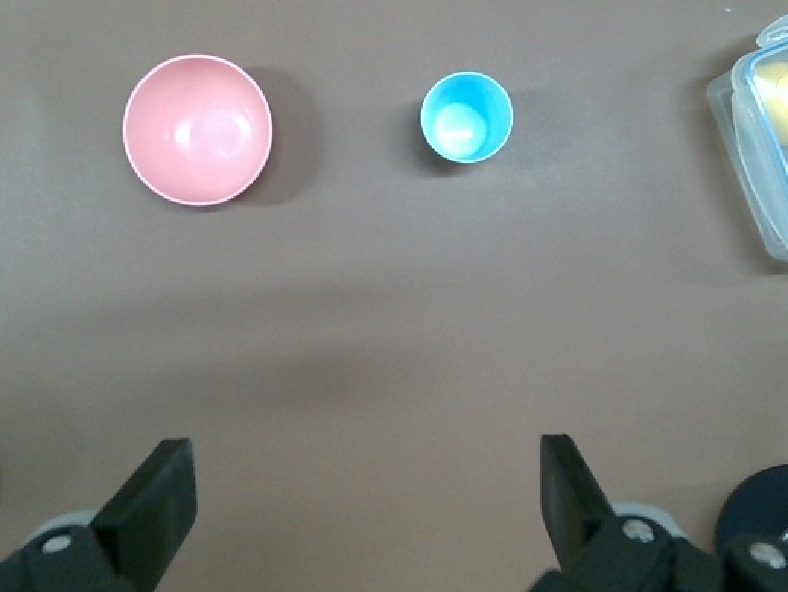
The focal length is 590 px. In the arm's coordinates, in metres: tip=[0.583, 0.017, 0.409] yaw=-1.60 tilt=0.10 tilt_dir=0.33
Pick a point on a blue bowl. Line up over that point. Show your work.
Blue bowl: at (467, 111)
Going straight down, the gripper lands at: (409, 281)
Error right in the picture ~ 0.058 m
Error up in the picture ~ 0.164 m
Picture right, in the arm's axes = (cos(yaw), sin(yaw)) = (cos(-1.60), sin(-1.60)) = (-0.029, -1.000)
Picture up, in the arm's axes = (-sin(yaw), cos(yaw)) = (1.000, -0.029)
Move = error right * picture right + error up * picture up = 0.058 * (-0.029, -1.000) + 0.164 * (1.000, -0.029) = (0.162, -0.063) m
Goal = tip + move = (0.583, 0.017) + (0.162, -0.063) = (0.745, -0.046) m
Distance to move = sqrt(0.162**2 + (-0.063)**2) = 0.174 m
Lined up before moving (within 0.02 m)? 0.174 >= 0.02, so no
